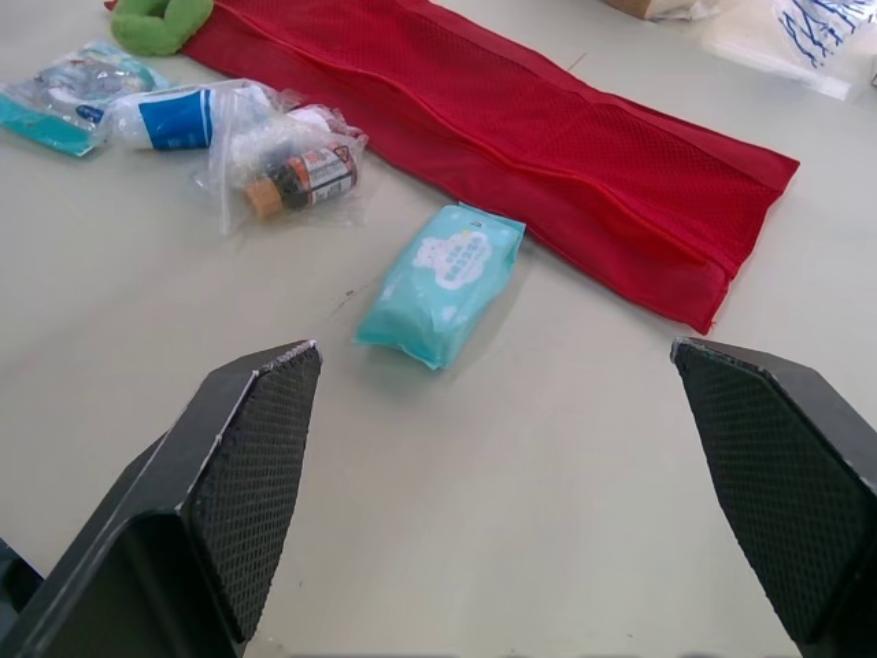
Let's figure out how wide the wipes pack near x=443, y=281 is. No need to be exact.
5cm
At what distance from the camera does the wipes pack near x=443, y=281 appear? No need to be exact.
25cm
